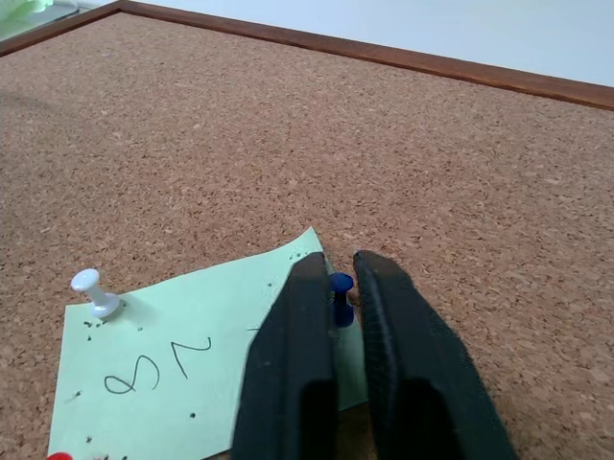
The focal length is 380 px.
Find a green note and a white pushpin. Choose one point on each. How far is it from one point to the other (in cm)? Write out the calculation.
Green note: at (193, 364), depth ≈ 9.2 cm
White pushpin: at (93, 290), depth ≈ 9.5 cm
Difference across the image ≈ 3.2 cm
Depth difference = 9.5 − 9.2 = 0.3 cm
Total distance = √(difference across the image² + depth difference²) = √(3.2² + 0.3²) = 3.2 cm
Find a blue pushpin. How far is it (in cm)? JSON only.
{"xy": [340, 288], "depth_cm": 9.4}
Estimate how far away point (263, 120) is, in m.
0.168
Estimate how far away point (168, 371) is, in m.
0.091
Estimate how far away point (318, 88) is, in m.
0.186
